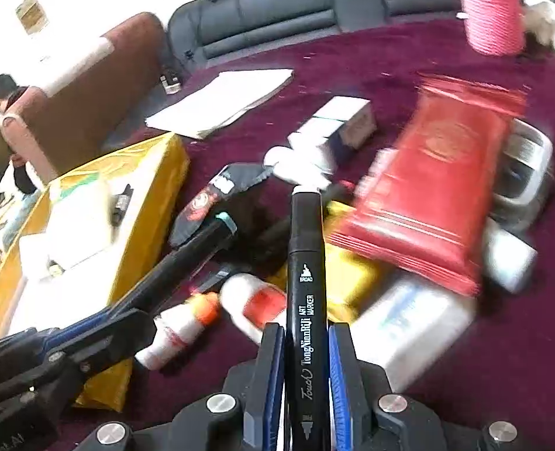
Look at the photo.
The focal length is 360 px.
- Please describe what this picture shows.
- A gripper is positioned around a dark marker above a cluttered pile of small items, including a red packet, on a dark purple cloth, with a yellow-sided box to the left.
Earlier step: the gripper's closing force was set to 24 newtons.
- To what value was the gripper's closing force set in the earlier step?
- The gripper's closing force was set to 24 newtons.
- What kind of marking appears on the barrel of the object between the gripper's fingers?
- White printed lettering
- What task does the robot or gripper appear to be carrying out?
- Picking up a marker
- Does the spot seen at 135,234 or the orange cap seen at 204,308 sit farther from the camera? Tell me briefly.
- Probably the spot seen at 135,234.
